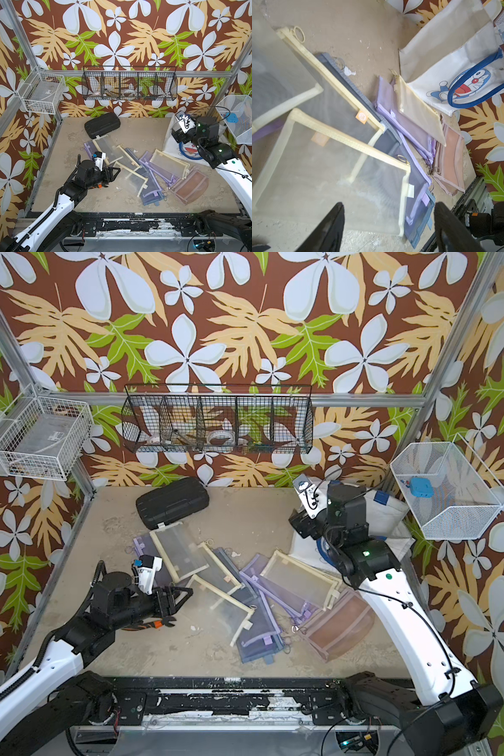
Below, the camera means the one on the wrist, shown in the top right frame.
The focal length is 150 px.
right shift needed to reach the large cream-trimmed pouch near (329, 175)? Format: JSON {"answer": false}
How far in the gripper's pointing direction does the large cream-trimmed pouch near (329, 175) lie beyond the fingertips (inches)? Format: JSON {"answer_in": 4.1}
